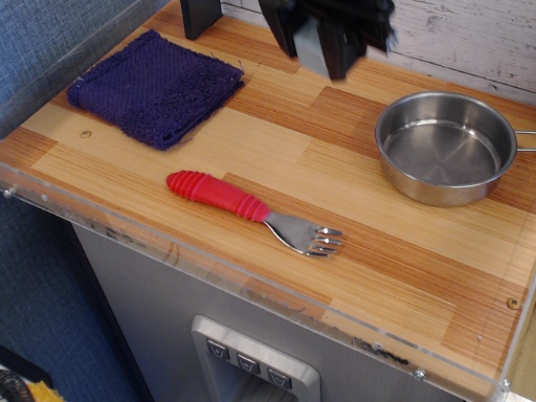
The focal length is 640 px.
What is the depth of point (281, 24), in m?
0.35
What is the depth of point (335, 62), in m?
0.34
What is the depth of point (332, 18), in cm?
32.2
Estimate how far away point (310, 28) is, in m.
0.38
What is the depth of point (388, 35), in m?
0.32
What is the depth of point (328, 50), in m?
0.34
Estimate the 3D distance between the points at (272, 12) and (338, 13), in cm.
4.4
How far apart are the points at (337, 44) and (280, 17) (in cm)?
4.2
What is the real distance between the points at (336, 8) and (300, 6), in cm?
2.9
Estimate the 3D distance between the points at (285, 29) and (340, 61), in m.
0.04
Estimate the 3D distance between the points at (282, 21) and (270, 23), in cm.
0.9
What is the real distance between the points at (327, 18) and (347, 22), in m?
0.01
